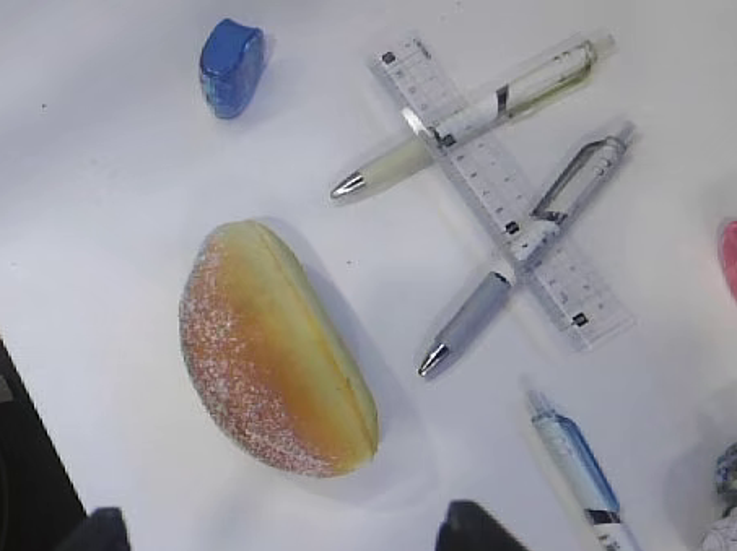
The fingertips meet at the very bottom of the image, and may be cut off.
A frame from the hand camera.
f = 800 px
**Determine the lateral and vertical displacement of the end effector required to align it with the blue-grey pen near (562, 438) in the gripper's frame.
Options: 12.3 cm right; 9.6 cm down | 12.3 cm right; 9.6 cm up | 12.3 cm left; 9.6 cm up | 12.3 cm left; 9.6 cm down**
12.3 cm right; 9.6 cm down

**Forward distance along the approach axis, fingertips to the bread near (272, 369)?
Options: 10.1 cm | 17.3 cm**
17.3 cm

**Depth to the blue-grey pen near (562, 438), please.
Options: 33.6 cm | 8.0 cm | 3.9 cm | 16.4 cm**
33.6 cm

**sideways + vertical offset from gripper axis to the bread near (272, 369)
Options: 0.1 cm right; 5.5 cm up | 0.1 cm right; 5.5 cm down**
0.1 cm right; 5.5 cm down

